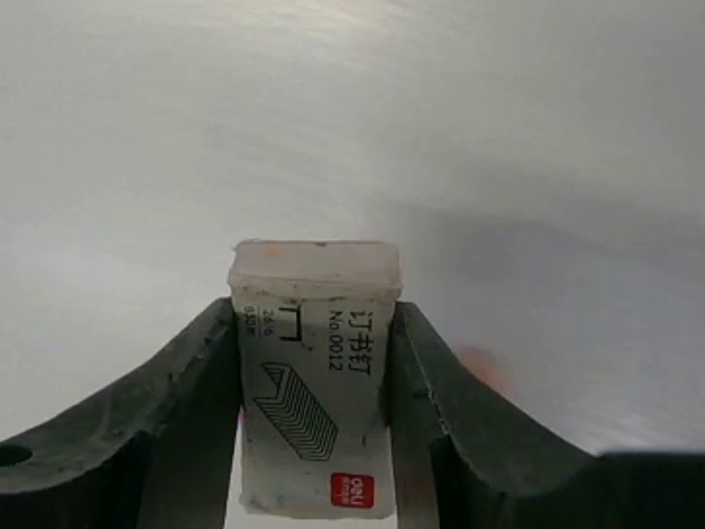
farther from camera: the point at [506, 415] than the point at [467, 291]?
No.
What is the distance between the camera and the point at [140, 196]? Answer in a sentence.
The point at [140, 196] has a depth from the camera of 21cm.
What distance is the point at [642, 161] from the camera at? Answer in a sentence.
Relative to the camera, the point at [642, 161] sits at a depth of 18cm.
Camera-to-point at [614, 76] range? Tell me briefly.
The depth of the point at [614, 76] is 18cm.
